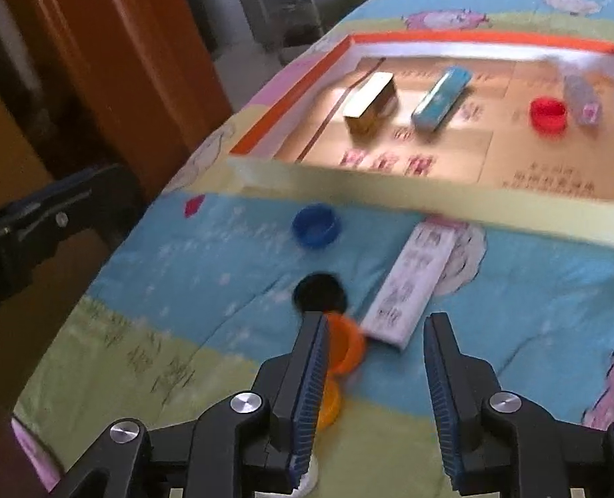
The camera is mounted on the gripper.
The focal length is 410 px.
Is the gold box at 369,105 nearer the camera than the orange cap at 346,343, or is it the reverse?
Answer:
the orange cap
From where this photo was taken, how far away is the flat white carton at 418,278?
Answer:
21.4 centimeters
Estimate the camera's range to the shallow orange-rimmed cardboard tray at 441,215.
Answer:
24.4 centimeters
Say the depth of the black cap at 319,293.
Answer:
23.1 centimeters
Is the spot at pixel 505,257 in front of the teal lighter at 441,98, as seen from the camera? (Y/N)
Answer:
Y
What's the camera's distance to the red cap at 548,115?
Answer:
26.4 centimeters
